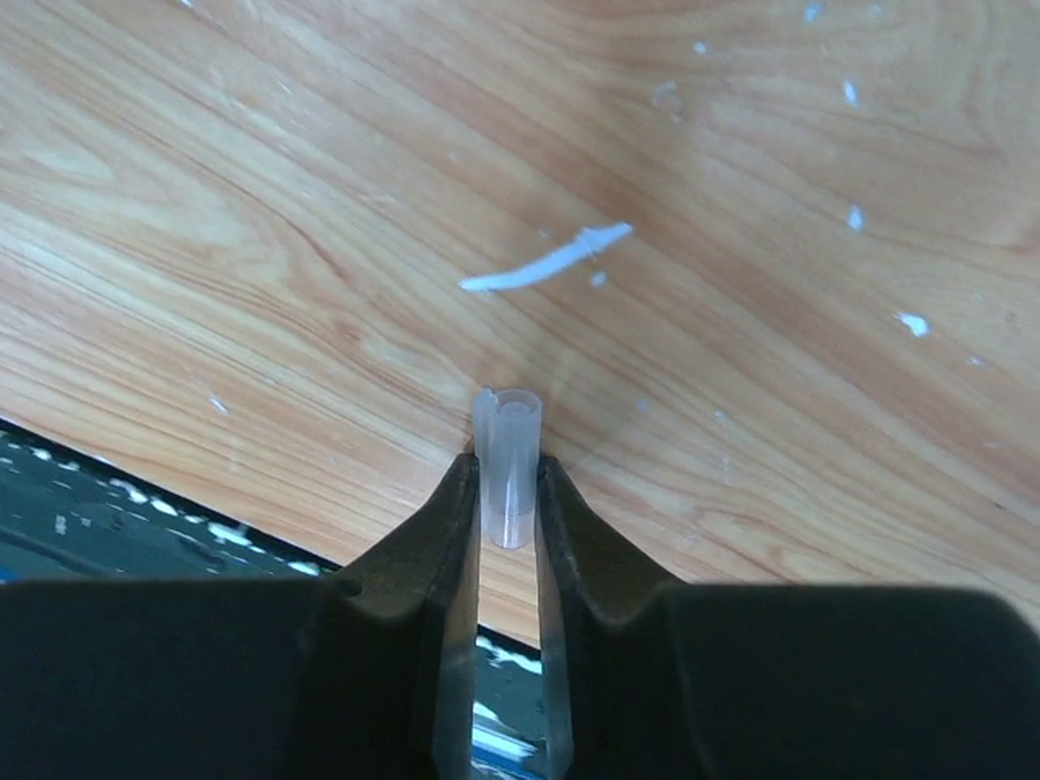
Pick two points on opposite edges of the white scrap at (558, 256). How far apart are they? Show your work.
Real span ≈ 3.2 cm
Edges: (478, 290), (631, 226)
Span in pixels = sqrt((631 - 478)^2 + (290 - 226)^2) = 166 px
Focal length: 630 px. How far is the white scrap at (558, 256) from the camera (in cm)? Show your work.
Distance from the camera = focal length * real span / span in pixels = 630 * 3.2 / 166 = 12.1 cm
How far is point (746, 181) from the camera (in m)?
0.108
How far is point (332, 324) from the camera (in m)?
0.133
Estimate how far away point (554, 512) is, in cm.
10.7
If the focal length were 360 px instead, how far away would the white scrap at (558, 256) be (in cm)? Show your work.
Distance from the camera = focal length * real span / span in pixels = 360 * 3.2 / 166 = 6.9 cm
